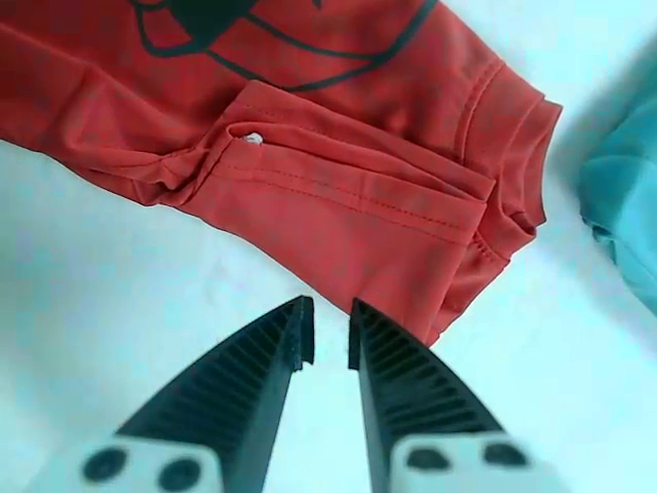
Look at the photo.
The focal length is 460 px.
### camera to pixel [627, 53] distance pls
A: 0.32 m B: 0.54 m C: 0.19 m
C: 0.19 m

### Tell me the distance from the camera to pixel [381, 329].
A: 0.12 m B: 0.19 m
A: 0.12 m

### Along the viewing direction, how far away is pixel [441, 443]?
A: 0.35 m B: 0.08 m C: 0.16 m
B: 0.08 m

### Could you work out the distance between pixel [310, 192] and pixel [152, 29]?
A: 0.09 m B: 0.14 m
A: 0.09 m

### Need depth of pixel [31, 363] from the camera.
A: 0.47 m B: 0.23 m
B: 0.23 m

